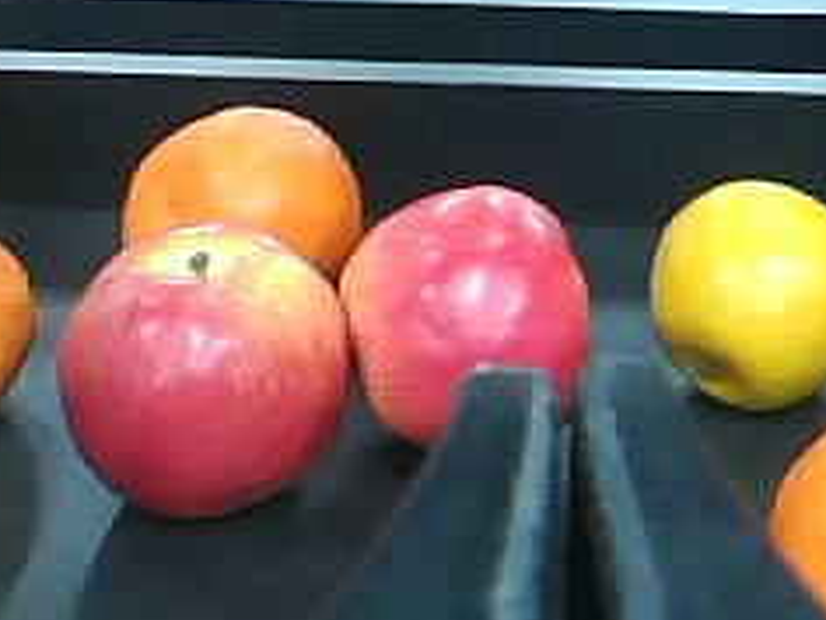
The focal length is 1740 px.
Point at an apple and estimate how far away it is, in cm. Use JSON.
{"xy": [204, 345], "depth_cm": 54.9}
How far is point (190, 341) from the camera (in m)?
0.549
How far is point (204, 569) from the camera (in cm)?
55.6
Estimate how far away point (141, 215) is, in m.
0.667
